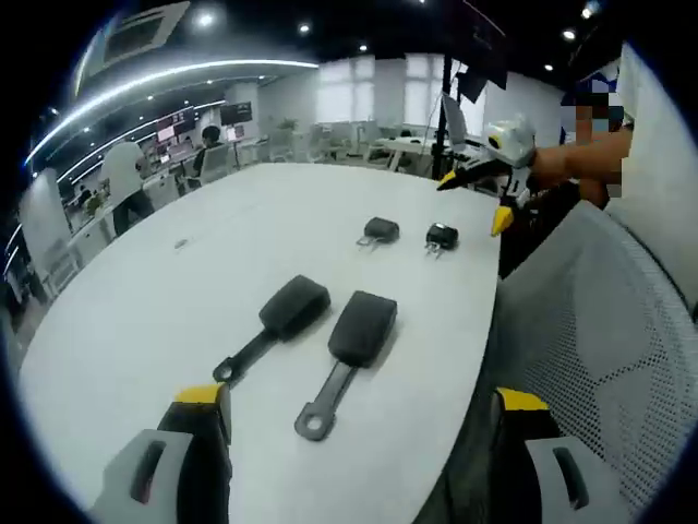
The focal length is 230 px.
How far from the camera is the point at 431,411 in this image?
0.576 ft

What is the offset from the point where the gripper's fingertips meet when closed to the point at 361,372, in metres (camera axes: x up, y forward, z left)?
(-0.036, 0.098, 0.001)

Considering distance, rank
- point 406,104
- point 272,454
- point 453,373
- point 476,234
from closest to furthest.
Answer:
1. point 272,454
2. point 453,373
3. point 476,234
4. point 406,104

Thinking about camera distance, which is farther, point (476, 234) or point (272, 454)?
point (476, 234)

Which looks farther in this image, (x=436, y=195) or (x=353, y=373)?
(x=436, y=195)

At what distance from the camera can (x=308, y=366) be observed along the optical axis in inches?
8.72

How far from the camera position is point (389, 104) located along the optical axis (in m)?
2.616

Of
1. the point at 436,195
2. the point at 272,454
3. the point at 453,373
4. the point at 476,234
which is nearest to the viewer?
the point at 272,454

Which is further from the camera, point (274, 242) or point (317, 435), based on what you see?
point (274, 242)

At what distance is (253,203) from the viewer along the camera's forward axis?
0.647 meters

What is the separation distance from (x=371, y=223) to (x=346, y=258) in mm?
97

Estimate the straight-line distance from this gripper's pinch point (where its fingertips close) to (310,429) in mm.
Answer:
99

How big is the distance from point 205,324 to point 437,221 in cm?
46.8

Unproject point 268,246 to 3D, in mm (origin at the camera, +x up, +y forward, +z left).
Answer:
(59, 420, 174)

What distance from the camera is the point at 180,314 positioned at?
0.890 feet

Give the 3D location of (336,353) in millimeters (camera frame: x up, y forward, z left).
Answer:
(-74, 216, 22)

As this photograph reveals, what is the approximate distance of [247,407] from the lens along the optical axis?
180 millimetres

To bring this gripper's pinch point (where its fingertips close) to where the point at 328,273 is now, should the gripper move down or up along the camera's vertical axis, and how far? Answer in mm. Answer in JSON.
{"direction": "up", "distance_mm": 64}

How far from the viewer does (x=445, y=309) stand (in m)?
0.271

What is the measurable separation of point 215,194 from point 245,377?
0.927m

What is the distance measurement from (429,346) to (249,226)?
1.568 feet

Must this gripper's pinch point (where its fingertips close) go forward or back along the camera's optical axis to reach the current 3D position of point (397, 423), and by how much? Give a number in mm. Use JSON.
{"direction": "forward", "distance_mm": 55}

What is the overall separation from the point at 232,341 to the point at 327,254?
0.206 meters

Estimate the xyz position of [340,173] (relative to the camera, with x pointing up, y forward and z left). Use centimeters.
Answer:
(41.3, 85.5, 7.3)

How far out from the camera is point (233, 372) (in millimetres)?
205

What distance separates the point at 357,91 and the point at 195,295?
3653 millimetres

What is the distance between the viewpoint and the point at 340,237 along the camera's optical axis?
42.6 centimetres
